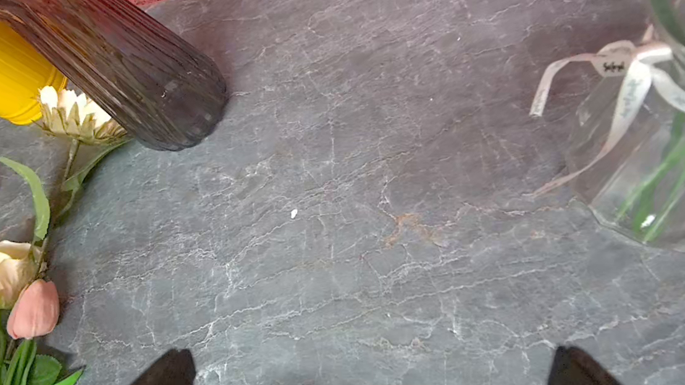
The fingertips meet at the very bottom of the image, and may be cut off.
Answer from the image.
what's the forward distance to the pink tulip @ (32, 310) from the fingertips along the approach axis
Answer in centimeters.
around 18.9 centimeters
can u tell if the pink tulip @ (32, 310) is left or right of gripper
left
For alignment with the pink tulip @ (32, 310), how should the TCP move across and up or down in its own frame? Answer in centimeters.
left by 28.3 centimeters, down by 18.9 centimeters
